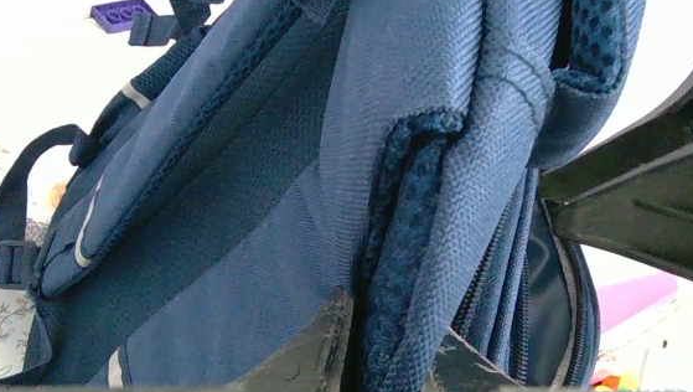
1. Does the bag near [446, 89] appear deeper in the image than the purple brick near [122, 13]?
no
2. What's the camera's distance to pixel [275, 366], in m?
That's 0.088 meters.
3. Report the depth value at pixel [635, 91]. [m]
0.677 meters from the camera.
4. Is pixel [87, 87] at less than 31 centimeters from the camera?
no
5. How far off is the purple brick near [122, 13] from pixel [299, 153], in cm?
About 52.9 centimeters apart.
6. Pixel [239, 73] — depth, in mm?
I'd say 190 millimeters.
